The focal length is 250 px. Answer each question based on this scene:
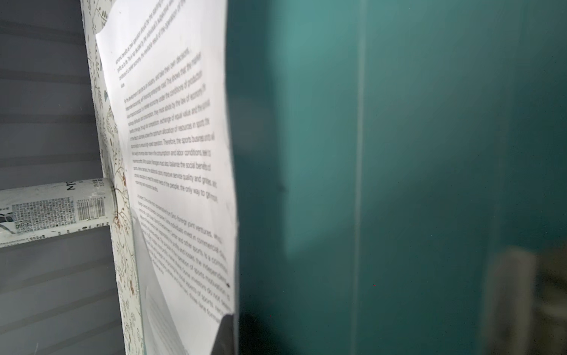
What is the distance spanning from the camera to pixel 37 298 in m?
0.325

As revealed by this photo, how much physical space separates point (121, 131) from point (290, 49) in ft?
0.677

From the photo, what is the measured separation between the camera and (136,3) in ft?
0.432

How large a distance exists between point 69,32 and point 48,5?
3.9 cm

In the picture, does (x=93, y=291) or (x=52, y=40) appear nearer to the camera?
(x=52, y=40)

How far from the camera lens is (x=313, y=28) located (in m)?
0.058

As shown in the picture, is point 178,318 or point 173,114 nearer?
point 173,114

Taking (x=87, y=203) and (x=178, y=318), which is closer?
(x=178, y=318)

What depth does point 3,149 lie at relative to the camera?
0.956ft

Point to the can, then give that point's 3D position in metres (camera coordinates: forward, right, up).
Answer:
[25, 217], at (0.218, -0.263, -0.038)

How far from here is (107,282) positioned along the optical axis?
39.3 cm

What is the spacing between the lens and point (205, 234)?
10.9cm

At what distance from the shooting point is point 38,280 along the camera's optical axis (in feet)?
1.065

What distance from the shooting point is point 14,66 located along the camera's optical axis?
29.7cm

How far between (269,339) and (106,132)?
0.975 feet

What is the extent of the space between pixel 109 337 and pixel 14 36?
0.467m

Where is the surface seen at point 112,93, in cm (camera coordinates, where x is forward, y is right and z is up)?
(20.7, -15.3, 7.1)

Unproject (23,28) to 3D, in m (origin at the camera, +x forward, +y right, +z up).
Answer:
(0.302, -0.364, 0.197)
